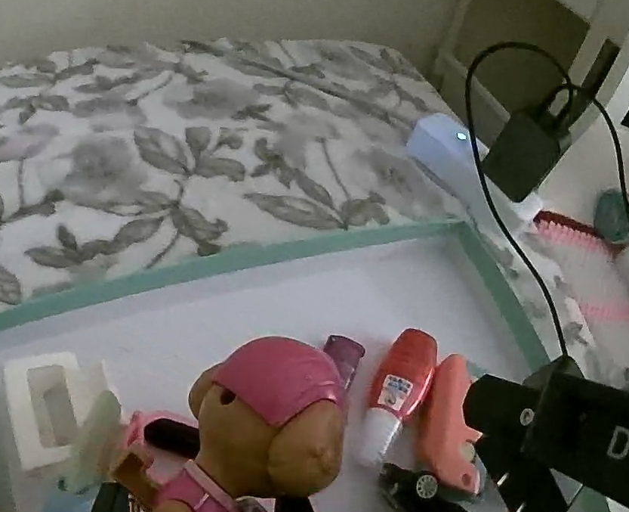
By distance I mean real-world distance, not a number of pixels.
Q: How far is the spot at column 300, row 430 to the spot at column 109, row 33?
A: 47.1 cm
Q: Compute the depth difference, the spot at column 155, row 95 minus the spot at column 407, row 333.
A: 11.0 cm
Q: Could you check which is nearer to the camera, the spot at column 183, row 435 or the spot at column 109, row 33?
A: the spot at column 183, row 435
